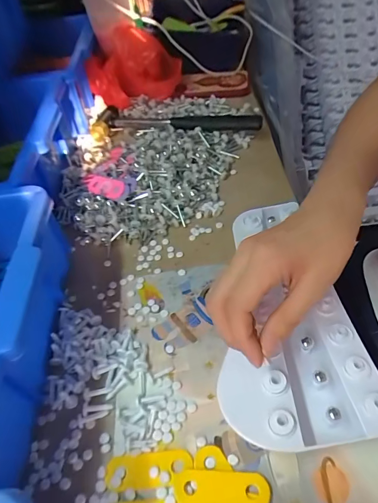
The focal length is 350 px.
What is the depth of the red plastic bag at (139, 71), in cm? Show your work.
Endpoints: (109, 35), (175, 91)
Actual size ≈ 13.2 cm
Size in pixels = sqrt((175 - 109)^2 + (91 - 35)^2) = 87 px
Depth = focal length * actual size / size in pixels = 350 * 13.2 / 87 = 53.1 cm
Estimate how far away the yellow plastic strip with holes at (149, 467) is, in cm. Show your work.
Endpoints: (104, 477), (193, 463)
Actual size ≈ 6.6 cm
Size in pixels = sqrt((193 - 104)^2 + (477 - 463)^2) = 90 px
Depth = focal length * actual size / size in pixels = 350 * 6.6 / 90 = 25.7 cm
